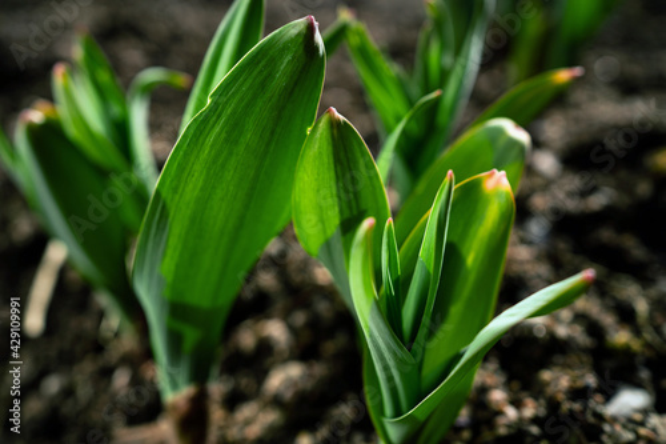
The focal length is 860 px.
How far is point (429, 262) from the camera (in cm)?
22.8
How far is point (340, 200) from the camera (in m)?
0.24
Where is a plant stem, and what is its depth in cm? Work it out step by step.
Position in the image: (189, 415)
Edges: (189, 387), (191, 443)
Span in pixels = √((191 − 189)² + (443 − 387)²) = 56 px
Real span ≈ 2.0 cm
Depth = focal length × real span / span in pixels = 860 × 2.0 / 56 = 30.7 cm
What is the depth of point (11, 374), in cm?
35.9
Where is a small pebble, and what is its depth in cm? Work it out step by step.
Position in the image: (629, 402)
Edges: (606, 408), (650, 396)
Span in pixels = √((650 − 606)² + (408 − 396)²) = 46 px
Real span ≈ 1.6 cm
Depth = focal length × real span / span in pixels = 860 × 1.6 / 46 = 29.9 cm
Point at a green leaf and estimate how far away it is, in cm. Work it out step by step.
Position in the image: (224, 198)
Edges: (163, 392), (296, 22)
Span in pixels = √((296 − 163)² + (392 − 22)²) = 393 px
Real span ≈ 11.2 cm
Depth = focal length × real span / span in pixels = 860 × 11.2 / 393 = 24.5 cm
